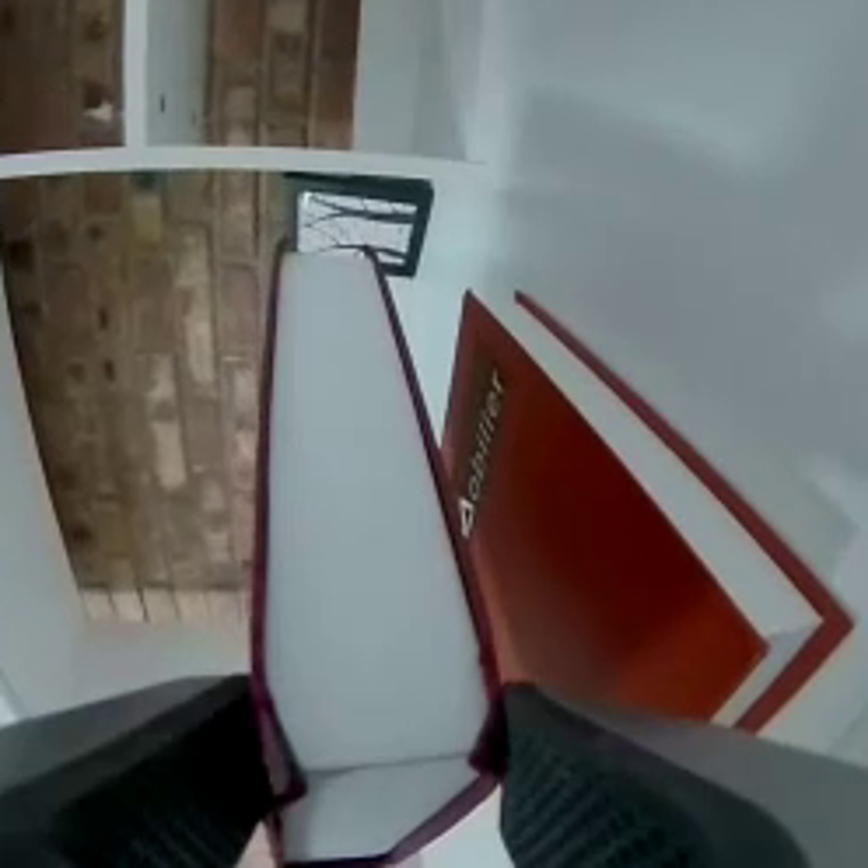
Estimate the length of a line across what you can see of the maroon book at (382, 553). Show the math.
Physical span ≈ 4.3 cm
Opposite edges: (253, 567), (459, 546)
Span in pixels = √((459 - 253)² + (567 - 546)²) = 207 px
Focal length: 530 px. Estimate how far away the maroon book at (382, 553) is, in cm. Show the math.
Depth = focal length · physical span / span in pixels = 530 · 4.3 / 207 = 11.0 cm
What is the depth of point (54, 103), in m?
0.523
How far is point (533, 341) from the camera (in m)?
0.241
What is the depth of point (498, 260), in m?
0.344
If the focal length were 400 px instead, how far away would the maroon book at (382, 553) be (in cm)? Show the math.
Depth = focal length · physical span / span in pixels = 400 · 4.3 / 207 = 8.3 cm
